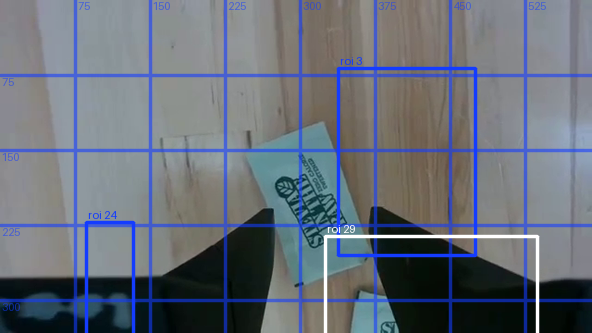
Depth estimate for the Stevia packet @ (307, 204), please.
13 cm

